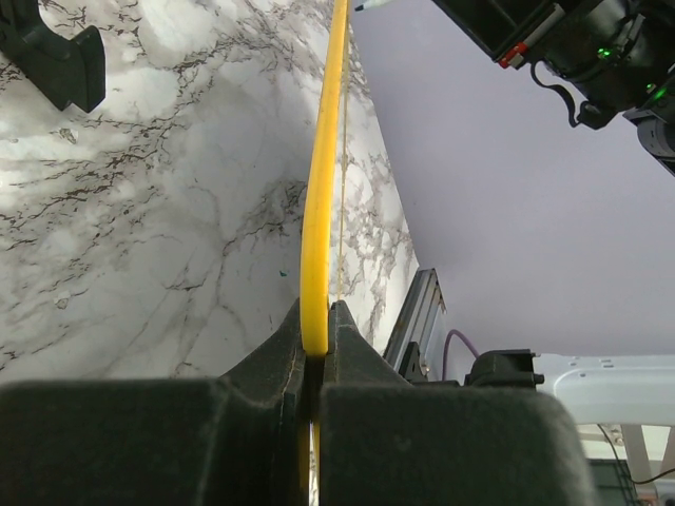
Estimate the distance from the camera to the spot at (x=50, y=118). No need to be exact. 16 cm
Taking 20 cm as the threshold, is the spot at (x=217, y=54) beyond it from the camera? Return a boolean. true
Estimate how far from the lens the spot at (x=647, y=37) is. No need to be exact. 29 cm
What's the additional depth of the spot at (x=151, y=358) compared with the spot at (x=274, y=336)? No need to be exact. 8 cm
